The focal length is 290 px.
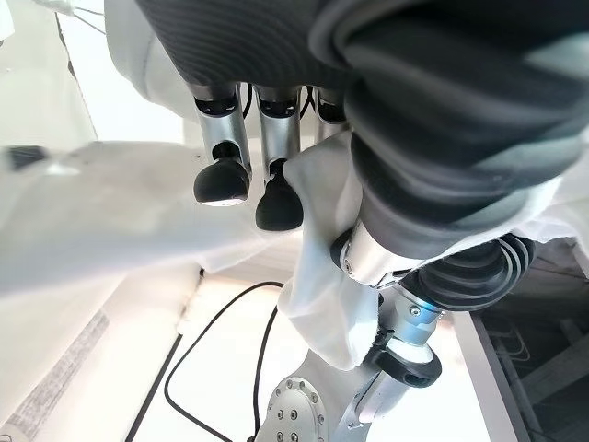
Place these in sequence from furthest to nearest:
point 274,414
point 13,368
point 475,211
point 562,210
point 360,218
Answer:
point 13,368
point 274,414
point 562,210
point 360,218
point 475,211

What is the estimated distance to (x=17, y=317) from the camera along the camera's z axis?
0.53 m

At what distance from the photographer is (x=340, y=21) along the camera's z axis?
0.05 metres

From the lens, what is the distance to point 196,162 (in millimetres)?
154

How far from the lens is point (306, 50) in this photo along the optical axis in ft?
0.20

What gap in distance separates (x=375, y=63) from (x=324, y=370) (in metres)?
0.21

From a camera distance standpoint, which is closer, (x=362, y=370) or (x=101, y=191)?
(x=101, y=191)

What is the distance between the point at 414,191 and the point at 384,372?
0.551 ft

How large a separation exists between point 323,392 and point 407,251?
174mm

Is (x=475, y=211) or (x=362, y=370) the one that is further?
(x=362, y=370)

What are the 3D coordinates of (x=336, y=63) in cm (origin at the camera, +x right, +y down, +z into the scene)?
(0.7, -3.5, 5.9)

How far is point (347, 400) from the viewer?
0.652 ft

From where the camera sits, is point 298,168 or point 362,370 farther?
point 362,370

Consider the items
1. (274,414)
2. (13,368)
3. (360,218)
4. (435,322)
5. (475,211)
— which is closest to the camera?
(475,211)

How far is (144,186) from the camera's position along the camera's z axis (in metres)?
0.15

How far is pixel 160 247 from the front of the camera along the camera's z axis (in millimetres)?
145

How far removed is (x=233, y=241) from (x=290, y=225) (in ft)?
0.16

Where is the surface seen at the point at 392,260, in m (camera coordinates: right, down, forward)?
(0.028, 0.007, 0.087)

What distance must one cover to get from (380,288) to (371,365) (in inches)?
4.11

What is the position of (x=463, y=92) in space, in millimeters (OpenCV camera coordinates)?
(25, -22, 44)

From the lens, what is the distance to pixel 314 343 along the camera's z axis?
143 millimetres

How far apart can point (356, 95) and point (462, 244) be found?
4.8 cm

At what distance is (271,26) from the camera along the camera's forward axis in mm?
57
